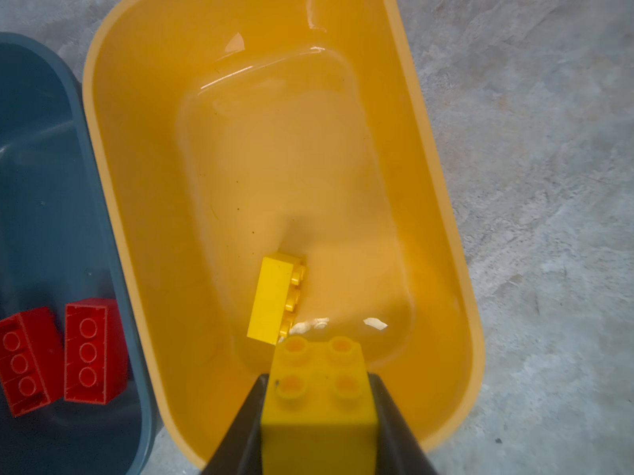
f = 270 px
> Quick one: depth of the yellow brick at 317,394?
7.5 centimetres
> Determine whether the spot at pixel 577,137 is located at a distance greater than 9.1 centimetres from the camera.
Yep
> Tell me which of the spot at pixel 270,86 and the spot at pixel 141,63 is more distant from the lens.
The spot at pixel 270,86
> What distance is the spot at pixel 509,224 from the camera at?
18.1 centimetres
